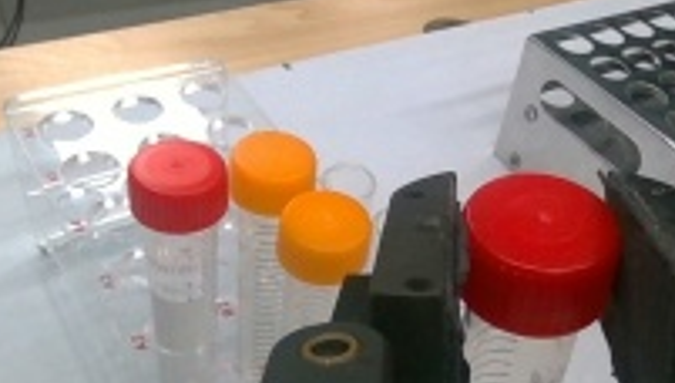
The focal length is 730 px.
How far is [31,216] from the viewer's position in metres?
0.305

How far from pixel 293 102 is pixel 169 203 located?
9.97 inches

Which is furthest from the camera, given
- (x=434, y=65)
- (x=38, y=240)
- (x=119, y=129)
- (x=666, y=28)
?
(x=434, y=65)

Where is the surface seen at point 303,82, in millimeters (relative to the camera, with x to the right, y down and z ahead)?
(-17, -61, 423)

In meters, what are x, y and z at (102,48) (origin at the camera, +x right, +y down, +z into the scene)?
(-0.138, -0.085, 0.467)

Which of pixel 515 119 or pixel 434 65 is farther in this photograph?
pixel 434 65

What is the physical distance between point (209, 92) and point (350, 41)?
236mm

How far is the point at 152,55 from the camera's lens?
1.534 feet

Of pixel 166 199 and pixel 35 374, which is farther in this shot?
pixel 35 374

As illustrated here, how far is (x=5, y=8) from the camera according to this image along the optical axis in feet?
5.708

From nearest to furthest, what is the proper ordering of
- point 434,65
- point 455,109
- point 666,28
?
1. point 666,28
2. point 455,109
3. point 434,65

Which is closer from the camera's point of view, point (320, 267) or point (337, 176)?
point (320, 267)

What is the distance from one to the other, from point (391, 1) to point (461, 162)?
216mm

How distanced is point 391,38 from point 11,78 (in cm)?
23.3

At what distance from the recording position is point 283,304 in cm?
17.7

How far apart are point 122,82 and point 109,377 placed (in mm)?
107

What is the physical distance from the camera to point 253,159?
0.178 m

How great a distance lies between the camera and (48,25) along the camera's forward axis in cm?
172.3

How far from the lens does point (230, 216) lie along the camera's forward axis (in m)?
0.239

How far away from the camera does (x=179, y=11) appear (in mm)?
1828

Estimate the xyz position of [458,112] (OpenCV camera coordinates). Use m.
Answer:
(0.071, -0.046, 0.417)

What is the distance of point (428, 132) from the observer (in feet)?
1.311

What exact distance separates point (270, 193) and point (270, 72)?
26.1 centimetres
